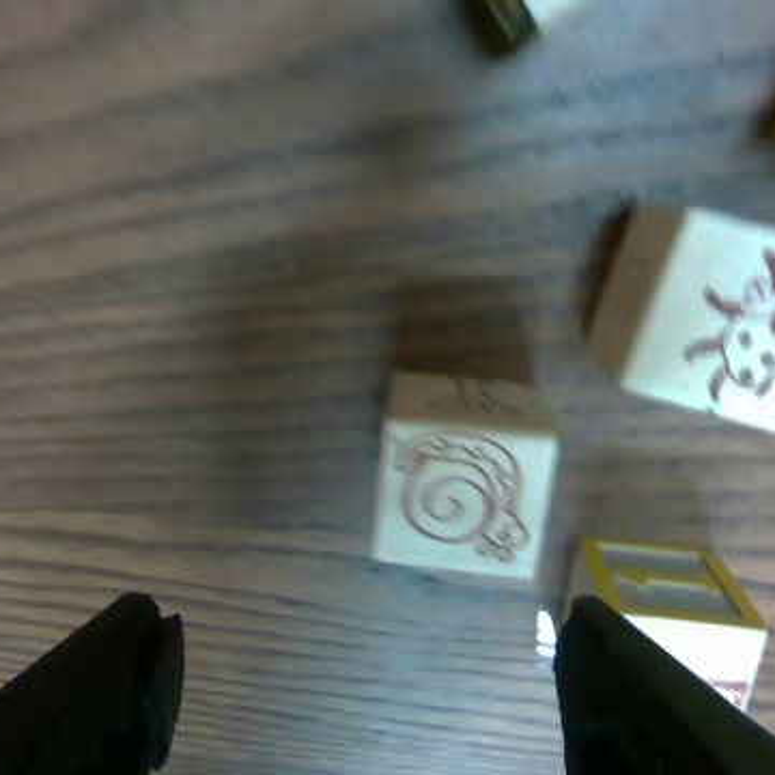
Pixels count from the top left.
<question>What's the move from fingertips to the snail cube at (x=470, y=438), per gripper axis?</question>
<answer>right 0.022 m, then up 0.011 m, then forward 0.035 m</answer>
